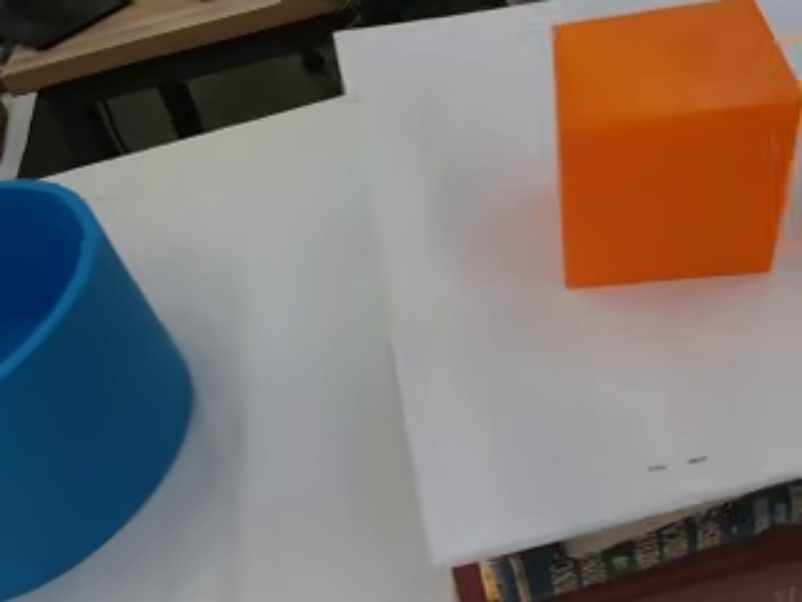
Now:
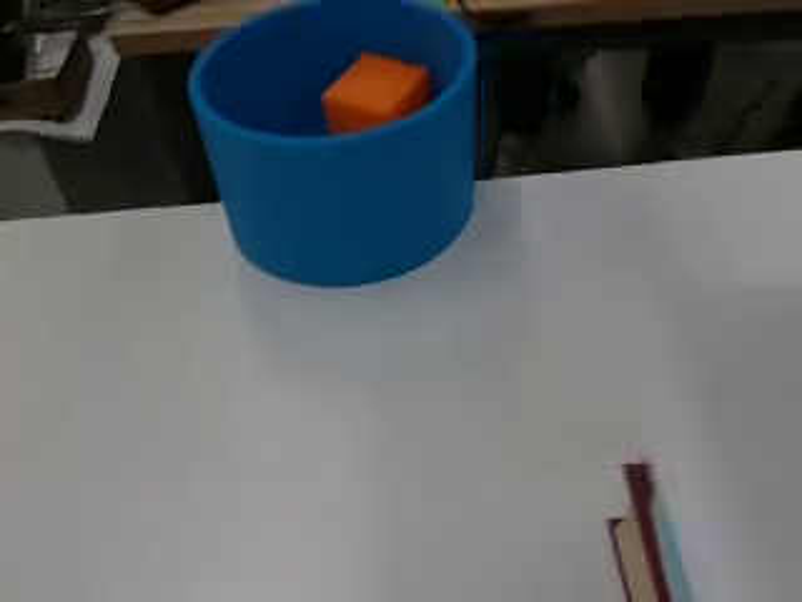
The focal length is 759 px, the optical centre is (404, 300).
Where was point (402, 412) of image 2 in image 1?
[215, 301]
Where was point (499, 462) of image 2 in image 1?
[297, 322]
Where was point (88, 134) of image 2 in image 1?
[8, 180]
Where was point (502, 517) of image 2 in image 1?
[296, 363]
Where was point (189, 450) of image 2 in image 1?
hidden
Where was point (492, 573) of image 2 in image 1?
[285, 405]
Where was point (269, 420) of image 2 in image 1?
hidden
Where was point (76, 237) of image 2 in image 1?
out of view
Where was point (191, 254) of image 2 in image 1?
hidden
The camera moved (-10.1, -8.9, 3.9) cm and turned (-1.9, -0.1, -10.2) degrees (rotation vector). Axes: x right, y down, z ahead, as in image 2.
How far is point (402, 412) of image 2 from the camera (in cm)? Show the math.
Same point in image 1: (215, 301)
Lens distortion: small
Without the rotation = (215, 301) rotated by (1.9, 0.1, 10.2) degrees = (221, 243)
Shift in x = 221 - 402 = -181 px
Pixels from centre = 221 - 404 = -183 px
Depth = (focal length × move right - pixels from centre × move ahead) / shift = (759 × (-10.1) - (-183) × 3.9) / (-181) = (-7665.9 - (-713.7)) / (-181) = -6952.2 / (-181) = 38.4 cm
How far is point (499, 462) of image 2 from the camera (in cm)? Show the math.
Same point in image 1: (297, 322)
Lens distortion: small
Without the rotation = (297, 322) rotated by (1.9, 0.1, 10.2) degrees = (298, 278)
Shift in x = 298 - 499 = -201 px
Pixels from centre = 298 - 404 = -106 px
Depth = (focal length × move right - pixels from centre × move ahead) / shift = (759 × (-10.1) - (-106) × 3.9) / (-201) = (-7665.9 - (-413.4)) / (-201) = -7252.5 / (-201) = 36.1 cm
